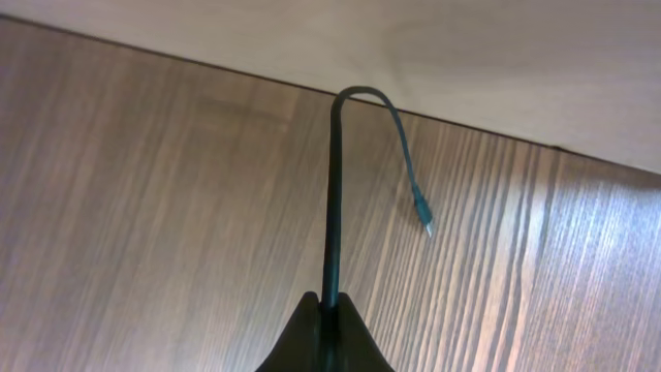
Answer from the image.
Q1. For this image, determine the depth of point <390, 149>. Give it in mm.
A1. ~330 millimeters

Q2. Let me know the depth of point <638, 239>. Give it in mm.
A2. ~313 millimeters

Q3. Point <437, 69> or point <587, 328>: which one is farther away from the camera?
A3. point <587, 328>

Q4. Point <470, 202> and point <404, 40>: distance? Give it in mm.
A4. ~181 millimeters

Q5. Work out how far point <404, 40> is from the camera's viewpoint. Give it in mm.
A5. ~207 millimeters

Q6. How long would a straight line from point <390, 149> to point <437, 69> be? Give it in mm.
A6. ~108 millimeters

